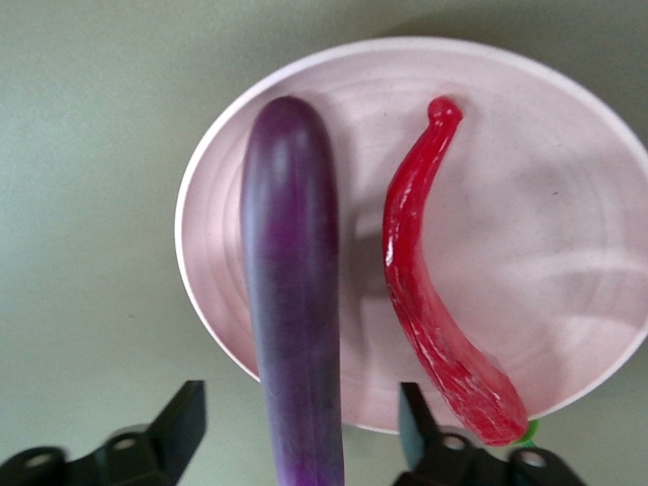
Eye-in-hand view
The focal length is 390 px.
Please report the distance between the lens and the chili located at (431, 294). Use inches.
I'd estimate 6.8 inches.
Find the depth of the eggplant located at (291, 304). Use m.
Around 0.139 meters.
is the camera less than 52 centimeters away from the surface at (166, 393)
Yes
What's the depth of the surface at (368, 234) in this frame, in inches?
I'd estimate 6.8 inches.
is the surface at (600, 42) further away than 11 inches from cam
No
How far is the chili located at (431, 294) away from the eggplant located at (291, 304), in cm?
6.8 centimeters
